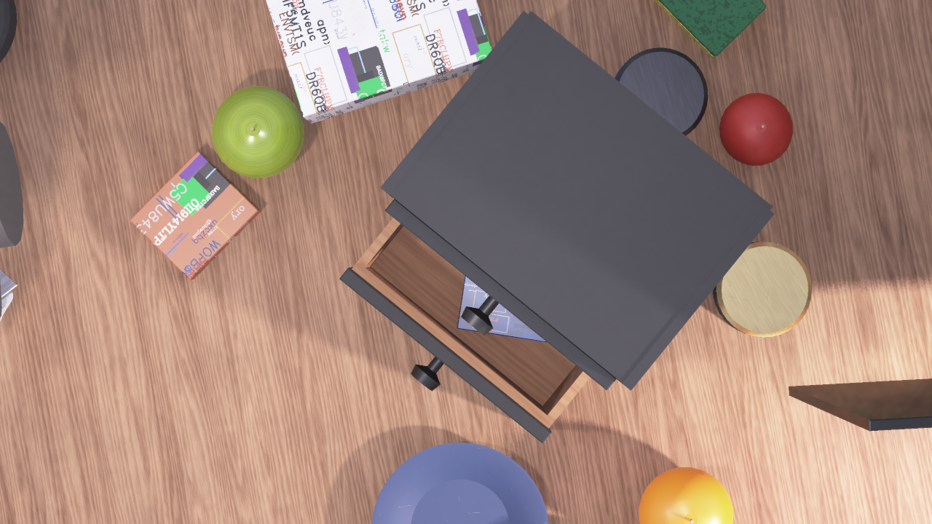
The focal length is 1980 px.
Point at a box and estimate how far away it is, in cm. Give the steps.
Pixel: (195, 215)
Edges: (160, 250), (230, 180)
Size in pixels = sqrt((230 - 160)^2 + (250 - 180)^2) = 99 px
Real size ≈ 8.8 cm
Depth = focal length * real size / size in pixels = 1980 * 8.8 / 99 = 176.0 cm
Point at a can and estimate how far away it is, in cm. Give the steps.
Pixel: (764, 290)
Edges: (736, 329), (797, 255)
Size in pixels = sqrt((797 - 736)^2 + (329 - 255)^2) = 96 px
Real size ≈ 8.5 cm
Depth = focal length * real size / size in pixels = 1980 * 8.5 / 96 = 175.3 cm
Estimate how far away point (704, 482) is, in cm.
173.1
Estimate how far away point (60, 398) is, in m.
1.793
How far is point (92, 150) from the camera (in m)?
1.792
